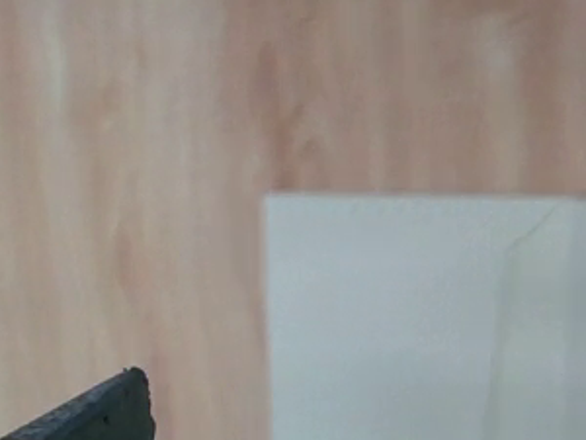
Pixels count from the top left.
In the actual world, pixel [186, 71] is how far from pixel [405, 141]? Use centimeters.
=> About 9.1 centimeters, straight-line.
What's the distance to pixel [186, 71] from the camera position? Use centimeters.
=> Around 32.2 centimeters.
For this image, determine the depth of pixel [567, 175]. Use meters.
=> 0.252 meters or so.
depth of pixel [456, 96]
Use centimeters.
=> Pixel [456, 96] sits about 26.9 centimeters away.
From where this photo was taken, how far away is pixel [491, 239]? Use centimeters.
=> Maybe 26.6 centimeters.
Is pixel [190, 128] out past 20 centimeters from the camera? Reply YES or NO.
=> YES.
